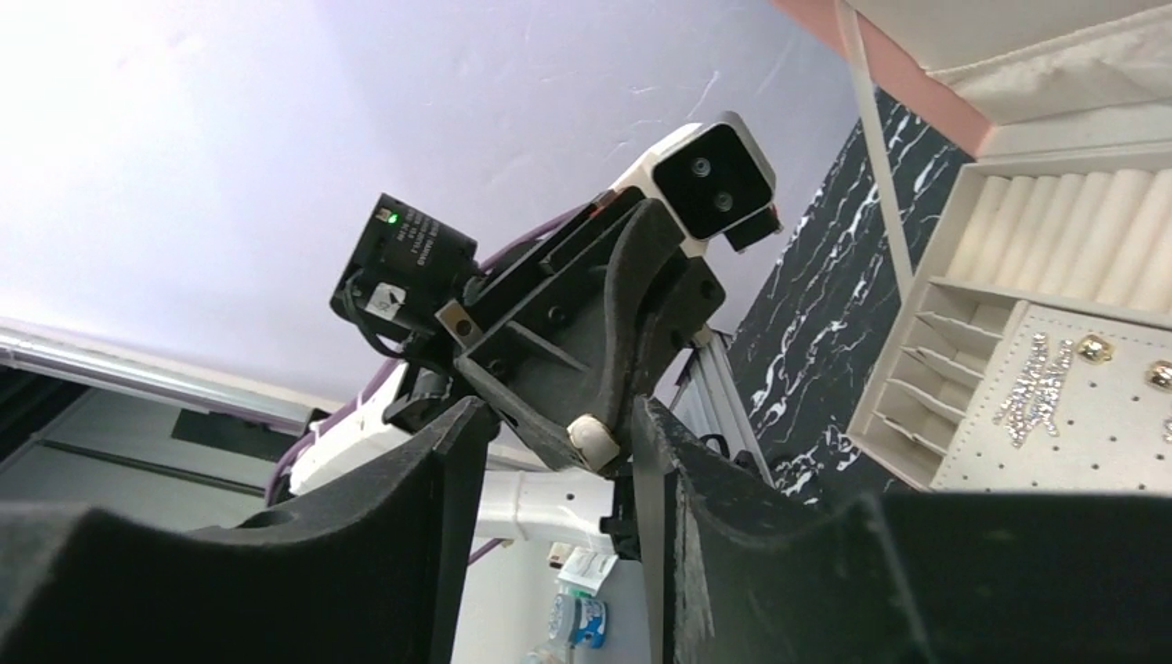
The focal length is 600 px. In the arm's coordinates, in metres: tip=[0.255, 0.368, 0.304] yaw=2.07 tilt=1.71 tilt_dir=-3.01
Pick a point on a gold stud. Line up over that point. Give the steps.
Gold stud: pixel (1096, 352)
Where the gripper would land: (591, 420)
Gap right in the picture ≈ 0.049 m
Gap up in the picture ≈ 0.078 m
Picture right, in the arm's axes = (cos(yaw), sin(yaw)) = (cos(2.07), sin(2.07)) = (-0.479, 0.878)
Picture up, in the arm's axes = (-sin(yaw), cos(yaw)) = (-0.878, -0.479)
Move = gap right × picture right + gap up × picture up = 0.049 × (-0.479, 0.878) + 0.078 × (-0.878, -0.479) = (-0.092, 0.006) m
New position = tip + move = (0.255, 0.368) + (-0.092, 0.006) = (0.163, 0.374) m
Length of the move = √((-0.092)² + 0.006²) = 0.092 m
Already lined up (within 0.02 m)? 0.092 ≥ 0.02, so no
